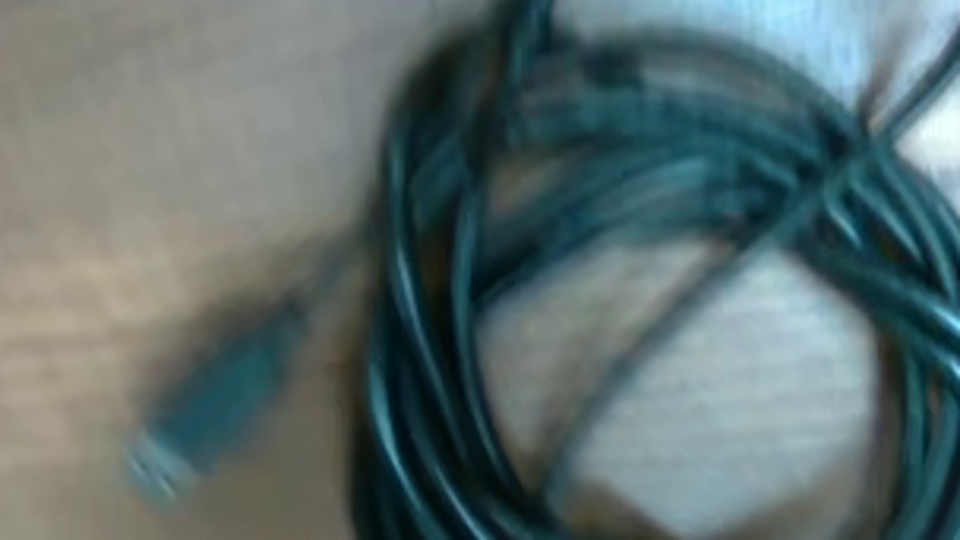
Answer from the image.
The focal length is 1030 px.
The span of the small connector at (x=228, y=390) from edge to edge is 16 mm.
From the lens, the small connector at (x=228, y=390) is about 189 mm away.
